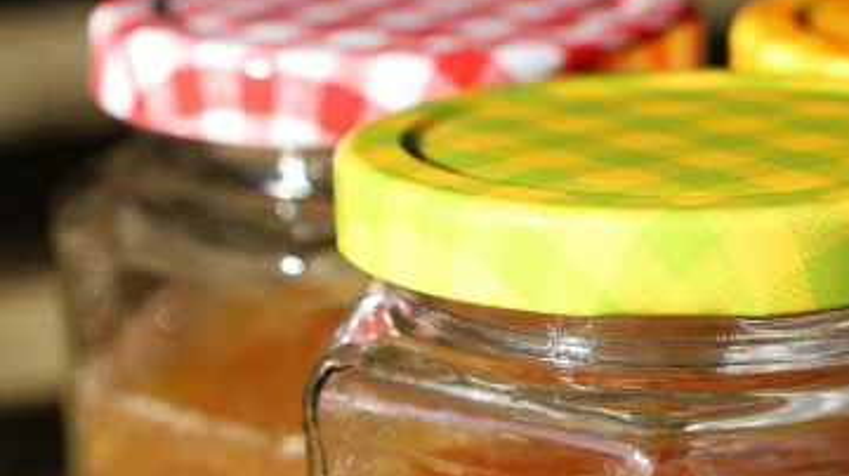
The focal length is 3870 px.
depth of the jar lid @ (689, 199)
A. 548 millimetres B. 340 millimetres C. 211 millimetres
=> B
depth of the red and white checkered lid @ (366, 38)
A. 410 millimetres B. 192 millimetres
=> A
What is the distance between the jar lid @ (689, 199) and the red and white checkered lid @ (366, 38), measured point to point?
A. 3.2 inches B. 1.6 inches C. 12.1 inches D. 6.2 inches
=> A
